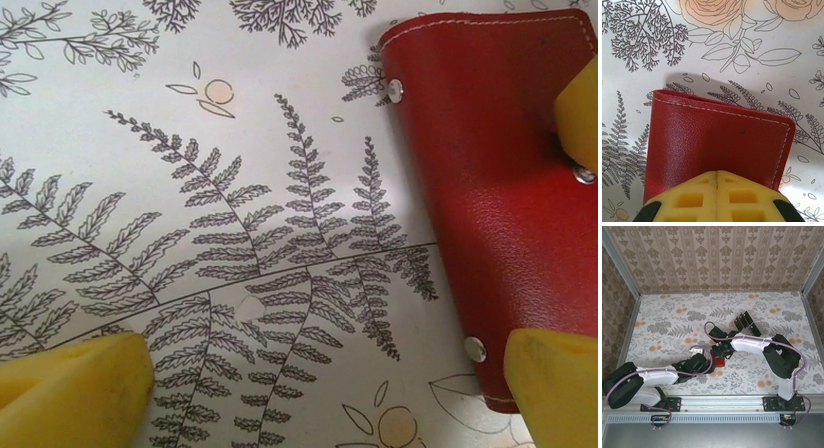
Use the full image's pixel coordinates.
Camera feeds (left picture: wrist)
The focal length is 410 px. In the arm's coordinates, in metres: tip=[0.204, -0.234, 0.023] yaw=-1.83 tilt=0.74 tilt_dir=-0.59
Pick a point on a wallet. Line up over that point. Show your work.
Wallet: at (509, 183)
Spot straight below the gripper: (326, 340)
Gap right in the image ≈ 0.045 m
Gap up in the image ≈ 0.039 m
Image right, in the arm's axes = (cos(yaw), sin(yaw)) = (cos(-1.83), sin(-1.83)) = (-0.256, -0.967)
Image up, in the arm's axes = (-sin(yaw), cos(yaw)) = (0.967, -0.256)
Move = gap right × image right + gap up × image up = 0.045 × (-0.256, -0.967) + 0.039 × (0.967, -0.256) = (0.026, -0.053) m
New position = tip + move = (0.204, -0.234) + (0.026, -0.053) = (0.230, -0.287) m
Length of the move = √(0.026² + (-0.053)²) = 0.059 m
Lined up already (within 0.02 m)? 0.059 ≥ 0.02, so no
